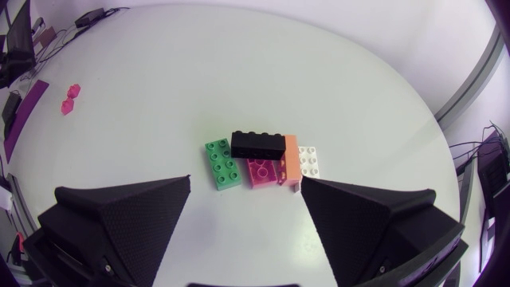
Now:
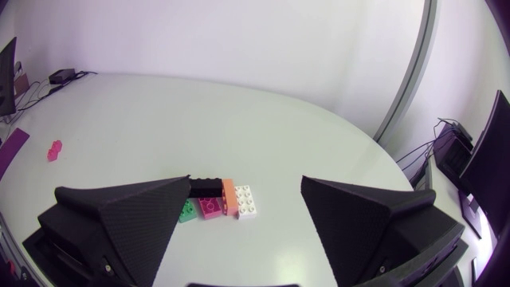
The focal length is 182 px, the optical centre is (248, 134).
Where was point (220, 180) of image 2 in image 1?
[282, 138]
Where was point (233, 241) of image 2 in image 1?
[284, 223]
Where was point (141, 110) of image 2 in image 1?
[178, 39]
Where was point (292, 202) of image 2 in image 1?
[359, 177]
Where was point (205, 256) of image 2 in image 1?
[245, 239]
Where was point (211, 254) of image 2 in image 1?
[254, 238]
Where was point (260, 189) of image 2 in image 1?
[325, 153]
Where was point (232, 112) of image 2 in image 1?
[292, 48]
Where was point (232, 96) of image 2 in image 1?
[291, 30]
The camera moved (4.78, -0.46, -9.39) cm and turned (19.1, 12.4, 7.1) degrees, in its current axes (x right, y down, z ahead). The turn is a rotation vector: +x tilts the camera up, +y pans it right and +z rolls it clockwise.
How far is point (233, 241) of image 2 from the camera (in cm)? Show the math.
Same point in image 1: (284, 223)
Lens distortion: too large to triangulate
Depth by eye: about 26.4 cm
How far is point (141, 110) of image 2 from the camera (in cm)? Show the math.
Same point in image 1: (178, 39)
Lens distortion: too large to triangulate
Depth by eye: about 51.2 cm
